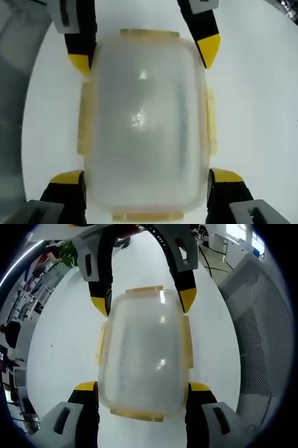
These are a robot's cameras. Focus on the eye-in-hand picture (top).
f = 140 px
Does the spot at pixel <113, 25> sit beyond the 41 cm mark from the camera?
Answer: no
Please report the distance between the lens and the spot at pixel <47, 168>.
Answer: 15.8 cm
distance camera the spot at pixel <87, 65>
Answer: 11.5 cm
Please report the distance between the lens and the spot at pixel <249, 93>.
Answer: 21.0 cm
